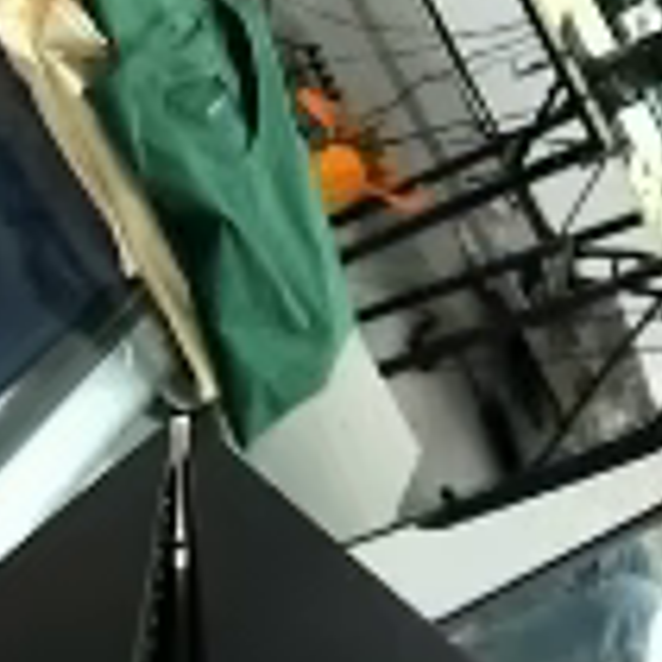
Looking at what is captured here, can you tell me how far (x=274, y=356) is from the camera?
3.317ft

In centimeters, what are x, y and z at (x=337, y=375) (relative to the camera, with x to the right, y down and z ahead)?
(0.5, 3.6, 123.9)

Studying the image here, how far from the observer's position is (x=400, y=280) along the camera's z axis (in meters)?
3.664

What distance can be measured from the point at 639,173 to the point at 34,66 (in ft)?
6.347

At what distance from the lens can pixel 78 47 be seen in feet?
3.044

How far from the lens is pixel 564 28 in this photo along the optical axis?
269.7 centimetres

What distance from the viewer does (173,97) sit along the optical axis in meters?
0.957

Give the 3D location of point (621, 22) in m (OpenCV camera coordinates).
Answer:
(0.588, -0.630, 3.125)

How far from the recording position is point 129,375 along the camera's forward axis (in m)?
0.929

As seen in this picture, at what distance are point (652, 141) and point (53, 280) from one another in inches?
84.01

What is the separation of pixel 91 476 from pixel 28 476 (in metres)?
0.059

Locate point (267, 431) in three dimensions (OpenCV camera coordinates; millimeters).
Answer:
(-45, 71, 1074)

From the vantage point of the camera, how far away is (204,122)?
97.4cm

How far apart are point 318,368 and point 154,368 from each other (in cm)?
13.5

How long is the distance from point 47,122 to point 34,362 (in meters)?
0.175

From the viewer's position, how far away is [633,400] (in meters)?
4.302

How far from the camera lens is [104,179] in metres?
0.952
